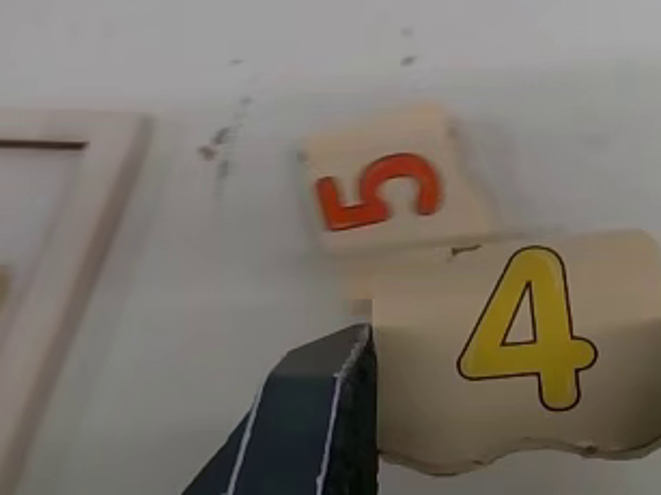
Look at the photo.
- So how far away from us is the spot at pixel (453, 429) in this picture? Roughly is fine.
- 93 millimeters
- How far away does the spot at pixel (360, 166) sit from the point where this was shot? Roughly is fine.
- 150 millimeters
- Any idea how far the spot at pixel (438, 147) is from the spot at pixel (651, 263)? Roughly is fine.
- 60 millimeters
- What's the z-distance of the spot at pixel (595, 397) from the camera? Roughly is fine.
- 90 millimeters
